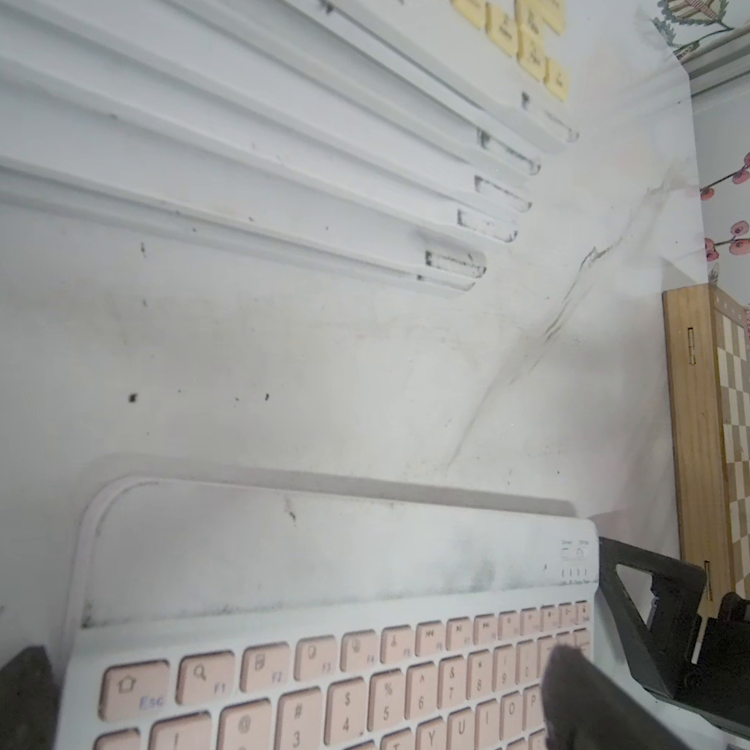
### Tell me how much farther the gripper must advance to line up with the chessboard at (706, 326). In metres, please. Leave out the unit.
0.279

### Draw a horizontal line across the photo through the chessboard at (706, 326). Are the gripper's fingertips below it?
yes

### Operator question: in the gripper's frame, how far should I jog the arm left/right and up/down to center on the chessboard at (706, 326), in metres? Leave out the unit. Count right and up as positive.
[+0.292, -0.033]

